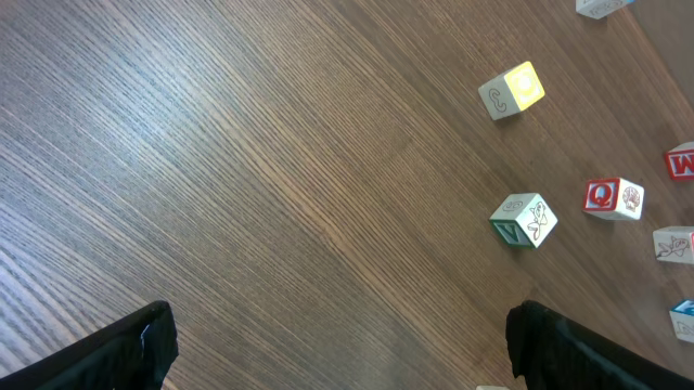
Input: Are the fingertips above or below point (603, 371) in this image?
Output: above
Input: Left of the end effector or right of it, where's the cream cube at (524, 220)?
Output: right
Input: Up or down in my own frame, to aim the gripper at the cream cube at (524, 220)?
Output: down
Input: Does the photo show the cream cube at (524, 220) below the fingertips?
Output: no
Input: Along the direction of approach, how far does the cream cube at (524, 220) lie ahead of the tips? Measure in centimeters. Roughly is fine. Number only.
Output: 15
